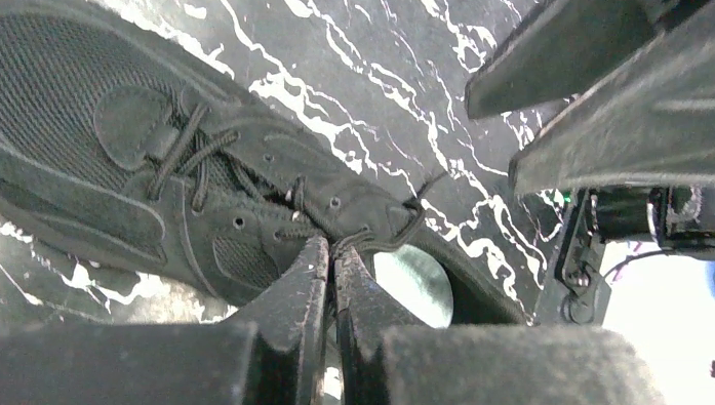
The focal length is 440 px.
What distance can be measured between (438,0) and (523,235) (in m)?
0.220

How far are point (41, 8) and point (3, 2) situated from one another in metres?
0.010

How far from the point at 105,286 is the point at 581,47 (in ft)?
0.708

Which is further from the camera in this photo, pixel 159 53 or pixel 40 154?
pixel 159 53

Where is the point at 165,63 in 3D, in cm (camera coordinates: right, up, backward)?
(-7.3, 5.3, -16.4)

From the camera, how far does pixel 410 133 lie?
0.329m

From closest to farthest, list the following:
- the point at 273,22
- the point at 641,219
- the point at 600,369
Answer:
1. the point at 600,369
2. the point at 273,22
3. the point at 641,219

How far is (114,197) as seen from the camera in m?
0.150

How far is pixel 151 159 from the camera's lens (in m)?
0.152

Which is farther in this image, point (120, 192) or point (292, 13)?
point (292, 13)

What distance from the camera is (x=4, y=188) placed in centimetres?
14.7

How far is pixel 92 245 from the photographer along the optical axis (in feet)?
0.549

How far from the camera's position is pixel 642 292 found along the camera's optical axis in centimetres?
57.8

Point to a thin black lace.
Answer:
(378, 241)

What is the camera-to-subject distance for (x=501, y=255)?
393 mm

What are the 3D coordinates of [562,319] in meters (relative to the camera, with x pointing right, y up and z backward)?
(0.206, -0.118, -0.456)

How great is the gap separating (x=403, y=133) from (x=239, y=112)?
0.557 ft

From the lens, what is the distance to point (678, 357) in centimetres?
64.8
